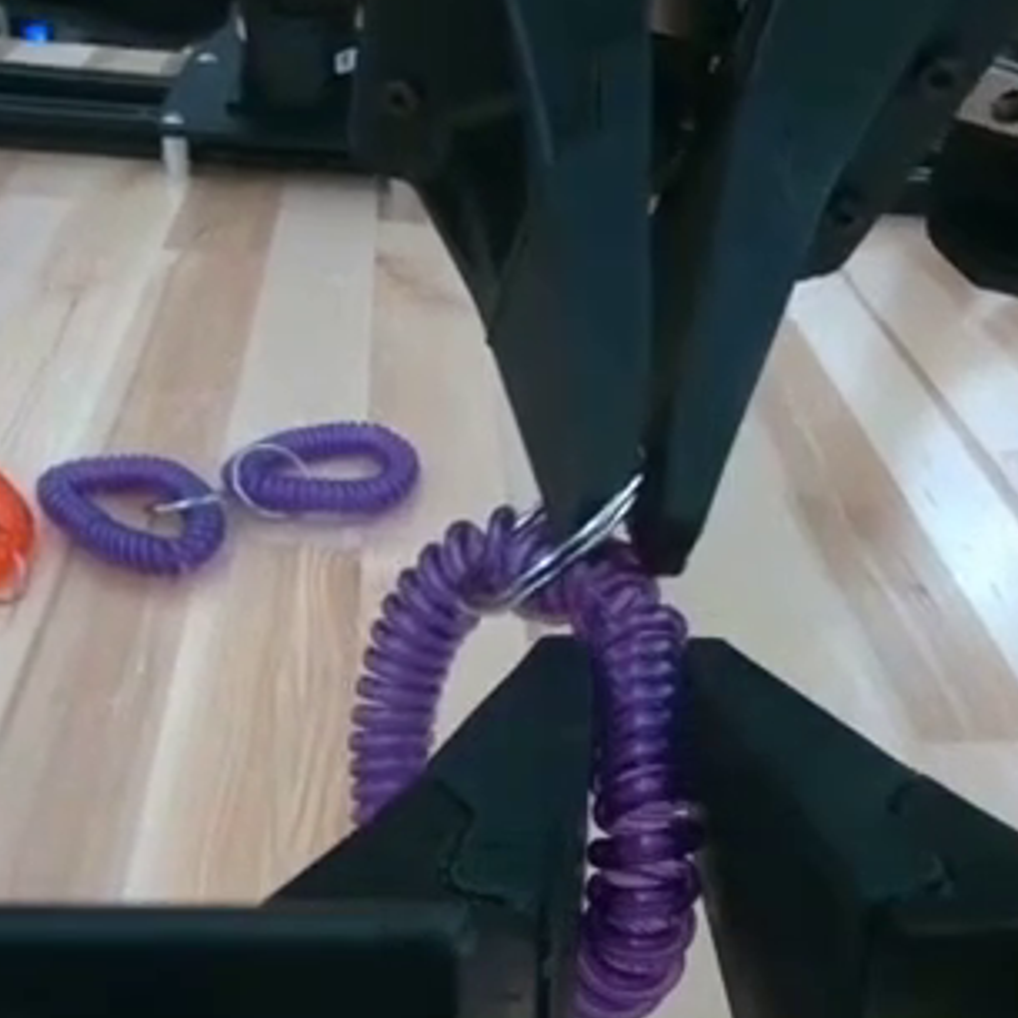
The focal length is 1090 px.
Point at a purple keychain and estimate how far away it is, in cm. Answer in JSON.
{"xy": [272, 482], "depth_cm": 32.1}
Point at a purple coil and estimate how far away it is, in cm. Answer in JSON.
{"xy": [158, 555], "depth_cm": 29.3}
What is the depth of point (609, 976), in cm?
9.7
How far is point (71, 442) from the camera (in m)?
0.342
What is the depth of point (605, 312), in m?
0.115
